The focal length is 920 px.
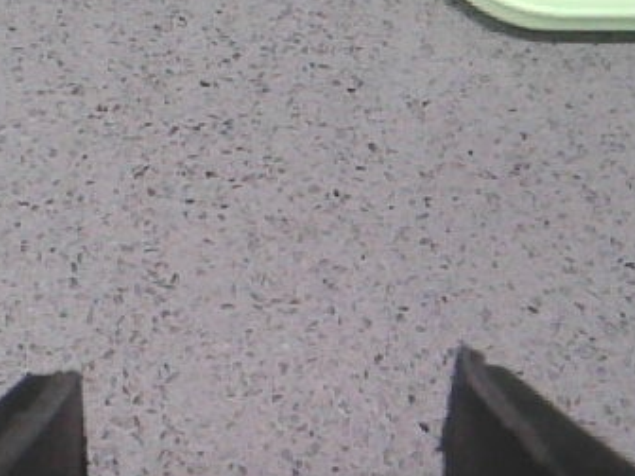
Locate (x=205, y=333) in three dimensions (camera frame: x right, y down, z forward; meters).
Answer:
(-0.028, 0.023, 0.227)

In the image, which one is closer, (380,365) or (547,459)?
(547,459)

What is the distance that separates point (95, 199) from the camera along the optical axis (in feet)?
0.802

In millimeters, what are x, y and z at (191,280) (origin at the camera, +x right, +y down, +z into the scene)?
(-32, 11, 235)

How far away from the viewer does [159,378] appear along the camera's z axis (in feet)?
0.718

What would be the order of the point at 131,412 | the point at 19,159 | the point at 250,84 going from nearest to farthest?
the point at 131,412, the point at 19,159, the point at 250,84

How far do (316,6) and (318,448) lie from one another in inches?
5.88

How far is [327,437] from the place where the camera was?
218 millimetres

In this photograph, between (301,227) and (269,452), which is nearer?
(269,452)

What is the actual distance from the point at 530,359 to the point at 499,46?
112 millimetres

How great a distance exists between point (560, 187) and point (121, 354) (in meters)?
0.134

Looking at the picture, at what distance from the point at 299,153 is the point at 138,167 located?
46 mm

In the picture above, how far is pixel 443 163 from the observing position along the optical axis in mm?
270

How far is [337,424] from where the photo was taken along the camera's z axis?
220 mm

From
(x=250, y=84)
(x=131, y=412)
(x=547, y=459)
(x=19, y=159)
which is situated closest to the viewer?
(x=547, y=459)

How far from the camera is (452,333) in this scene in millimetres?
239

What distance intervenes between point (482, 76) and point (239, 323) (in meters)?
0.119

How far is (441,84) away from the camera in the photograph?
288mm

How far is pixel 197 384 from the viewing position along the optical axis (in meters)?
0.219

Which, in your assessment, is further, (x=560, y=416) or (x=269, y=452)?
(x=269, y=452)

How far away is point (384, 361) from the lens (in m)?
0.231

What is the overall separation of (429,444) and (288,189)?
7.9 centimetres

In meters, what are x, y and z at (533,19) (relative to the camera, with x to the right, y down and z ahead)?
(0.069, -0.070, 0.299)
